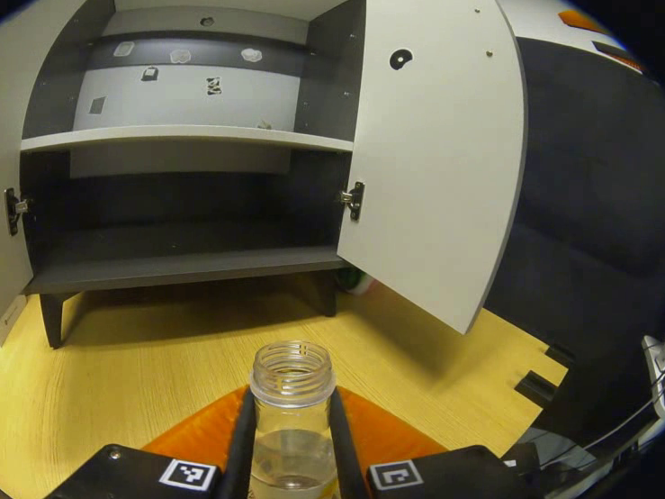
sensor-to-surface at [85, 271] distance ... 26.8 cm
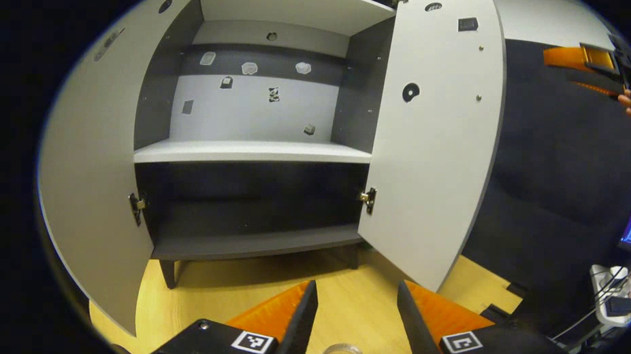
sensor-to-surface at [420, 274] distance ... 28.3 cm
